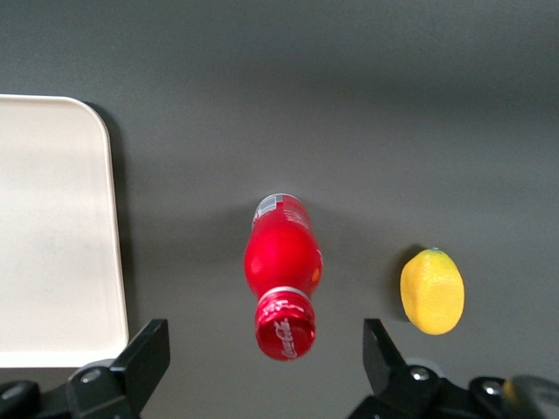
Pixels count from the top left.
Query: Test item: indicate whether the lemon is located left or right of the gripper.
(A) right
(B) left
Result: A
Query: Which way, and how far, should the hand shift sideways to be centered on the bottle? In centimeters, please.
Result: right by 1cm
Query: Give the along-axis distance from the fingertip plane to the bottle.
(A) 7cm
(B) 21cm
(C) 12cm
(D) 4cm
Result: D
